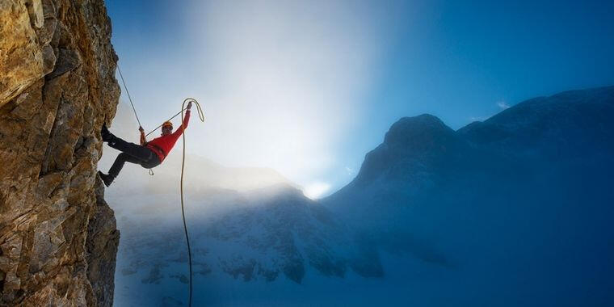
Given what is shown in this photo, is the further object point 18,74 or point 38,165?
point 38,165

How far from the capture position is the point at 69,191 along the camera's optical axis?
6.07 meters

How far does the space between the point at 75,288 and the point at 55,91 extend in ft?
15.7

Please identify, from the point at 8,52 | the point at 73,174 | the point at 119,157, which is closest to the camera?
the point at 8,52

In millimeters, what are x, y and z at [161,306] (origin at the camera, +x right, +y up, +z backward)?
(-23328, -24627, -44500)

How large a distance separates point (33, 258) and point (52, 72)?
3539 mm

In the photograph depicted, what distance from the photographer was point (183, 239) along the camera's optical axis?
60.4m

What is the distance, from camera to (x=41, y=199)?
5.20 meters

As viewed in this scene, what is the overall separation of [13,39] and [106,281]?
8.68 metres

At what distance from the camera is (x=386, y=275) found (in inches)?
3147

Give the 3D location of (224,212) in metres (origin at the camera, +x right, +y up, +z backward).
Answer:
(-22.97, -16.25, -76.75)

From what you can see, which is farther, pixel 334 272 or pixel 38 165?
pixel 334 272

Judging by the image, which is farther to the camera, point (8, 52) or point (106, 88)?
point (106, 88)

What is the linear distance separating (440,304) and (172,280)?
199 ft

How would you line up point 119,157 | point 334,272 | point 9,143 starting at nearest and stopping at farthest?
1. point 9,143
2. point 119,157
3. point 334,272

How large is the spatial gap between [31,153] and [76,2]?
12.6ft

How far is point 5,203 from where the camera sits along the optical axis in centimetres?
434

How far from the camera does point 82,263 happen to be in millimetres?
7234

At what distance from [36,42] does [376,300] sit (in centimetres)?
7431

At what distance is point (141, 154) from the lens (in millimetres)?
7859

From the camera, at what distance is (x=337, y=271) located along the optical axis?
235 ft

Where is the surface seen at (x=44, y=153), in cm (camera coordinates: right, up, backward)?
(-477, 1, -502)

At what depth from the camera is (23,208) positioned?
4.75 meters
